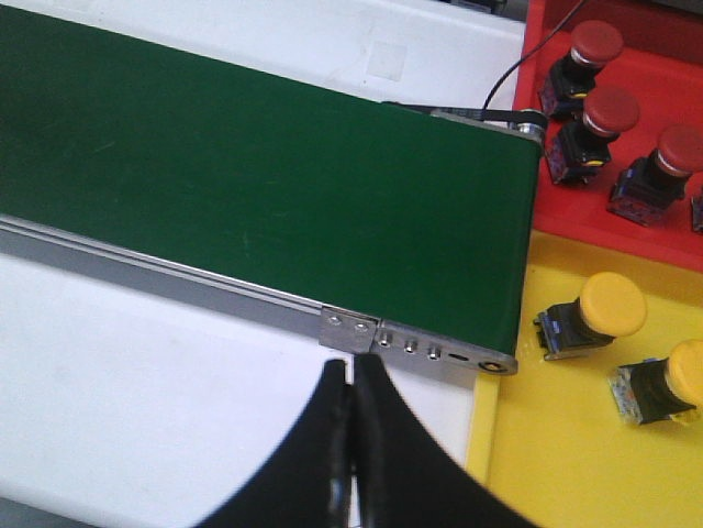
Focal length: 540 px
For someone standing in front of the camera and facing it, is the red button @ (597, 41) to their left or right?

left

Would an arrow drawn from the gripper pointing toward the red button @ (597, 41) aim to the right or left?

right

